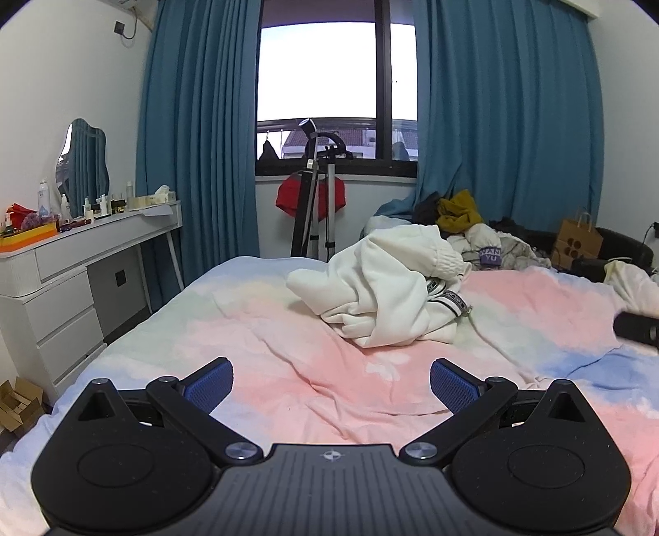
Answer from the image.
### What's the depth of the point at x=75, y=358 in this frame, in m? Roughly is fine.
0.93 metres

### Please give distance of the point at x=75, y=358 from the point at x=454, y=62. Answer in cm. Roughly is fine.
247 centimetres

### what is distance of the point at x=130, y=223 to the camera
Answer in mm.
1308 millimetres

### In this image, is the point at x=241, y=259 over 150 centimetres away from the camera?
no

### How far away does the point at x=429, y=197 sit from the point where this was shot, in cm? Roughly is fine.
157 centimetres

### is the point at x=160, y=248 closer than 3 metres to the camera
yes

